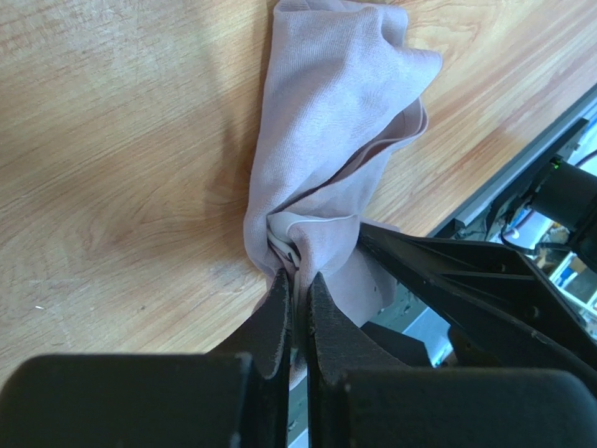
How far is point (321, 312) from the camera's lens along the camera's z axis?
102 mm

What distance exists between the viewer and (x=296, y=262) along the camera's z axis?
138mm

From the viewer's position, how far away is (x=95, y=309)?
129mm

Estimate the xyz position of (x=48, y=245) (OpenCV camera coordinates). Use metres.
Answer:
(-0.066, 0.006, 0.106)

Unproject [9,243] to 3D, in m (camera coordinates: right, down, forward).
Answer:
(-0.071, 0.005, 0.099)

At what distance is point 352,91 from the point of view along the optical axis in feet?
0.43

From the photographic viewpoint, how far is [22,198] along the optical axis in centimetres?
9.5

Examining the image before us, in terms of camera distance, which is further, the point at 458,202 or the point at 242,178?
the point at 458,202

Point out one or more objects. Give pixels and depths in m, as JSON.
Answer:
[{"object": "underwear", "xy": [330, 103], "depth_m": 0.128}]

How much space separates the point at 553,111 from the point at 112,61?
1.355 feet

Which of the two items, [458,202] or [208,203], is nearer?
[208,203]

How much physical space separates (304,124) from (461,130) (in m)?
0.17

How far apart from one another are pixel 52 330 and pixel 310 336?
85 millimetres

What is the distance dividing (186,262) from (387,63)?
3.84 inches

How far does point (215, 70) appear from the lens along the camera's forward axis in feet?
0.36

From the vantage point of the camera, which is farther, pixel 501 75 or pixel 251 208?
pixel 501 75

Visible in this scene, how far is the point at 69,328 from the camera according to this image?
127 millimetres

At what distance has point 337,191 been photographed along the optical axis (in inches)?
5.92
